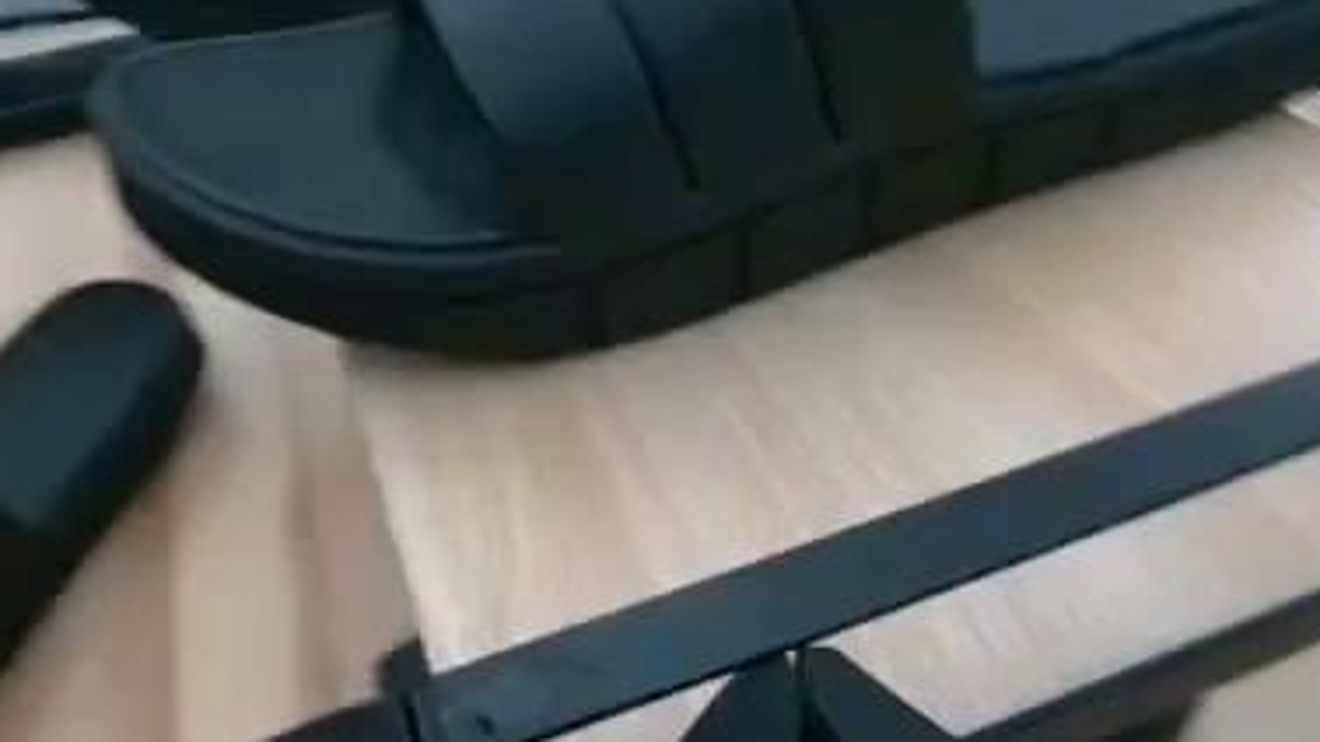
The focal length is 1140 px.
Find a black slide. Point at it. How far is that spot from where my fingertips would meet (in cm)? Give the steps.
Where the fingertips would meet: at (788, 698), depth ≈ 10.9 cm
Black slide: at (723, 71), depth ≈ 18.2 cm
Forward = object depth - fingertip depth = 18.2 - 10.9 = 7.3 cm
Right of the fingertips ≈ -0.3 cm
Down from the fingertips ≈ -8.8 cm
Distance = sqrt(forward^2 + right^2 + down^2) = sqrt(7.3^2 + (-0.3)^2 + (-8.8)^2) = 11.4 cm
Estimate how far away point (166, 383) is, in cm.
41.2
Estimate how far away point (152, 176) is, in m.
0.200
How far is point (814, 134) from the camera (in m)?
0.194
